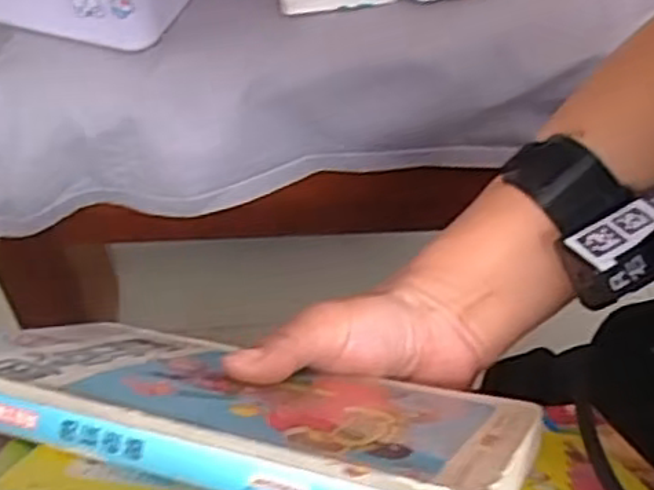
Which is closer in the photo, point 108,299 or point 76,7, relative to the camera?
point 76,7

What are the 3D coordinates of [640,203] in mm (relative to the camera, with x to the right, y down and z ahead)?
(136, -19, 362)

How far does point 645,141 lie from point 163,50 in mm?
361

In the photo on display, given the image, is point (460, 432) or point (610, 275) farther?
point (610, 275)

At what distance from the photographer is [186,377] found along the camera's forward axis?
30.7 cm

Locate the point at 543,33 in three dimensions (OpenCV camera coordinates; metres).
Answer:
(0.164, -0.162, 0.615)

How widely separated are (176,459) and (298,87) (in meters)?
0.420

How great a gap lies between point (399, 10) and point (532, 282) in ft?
0.994

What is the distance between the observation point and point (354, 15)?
616 mm

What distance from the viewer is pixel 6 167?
0.642 m

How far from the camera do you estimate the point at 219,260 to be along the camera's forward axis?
106.7cm

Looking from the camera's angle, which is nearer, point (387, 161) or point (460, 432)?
point (460, 432)

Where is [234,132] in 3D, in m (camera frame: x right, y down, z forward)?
(-0.072, -0.088, 0.620)

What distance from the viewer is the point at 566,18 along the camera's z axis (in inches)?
24.47

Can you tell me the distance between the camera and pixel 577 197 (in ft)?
1.261

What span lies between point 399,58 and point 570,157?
246 millimetres

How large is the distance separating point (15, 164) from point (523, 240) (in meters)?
0.432

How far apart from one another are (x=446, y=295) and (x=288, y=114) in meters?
0.279

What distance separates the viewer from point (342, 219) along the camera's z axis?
0.783m

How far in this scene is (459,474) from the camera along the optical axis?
0.235 metres

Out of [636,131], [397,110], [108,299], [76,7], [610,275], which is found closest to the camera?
[610,275]

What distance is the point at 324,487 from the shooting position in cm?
21.4

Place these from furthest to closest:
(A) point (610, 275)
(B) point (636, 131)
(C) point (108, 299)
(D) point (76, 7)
(C) point (108, 299)
(D) point (76, 7)
(B) point (636, 131)
(A) point (610, 275)
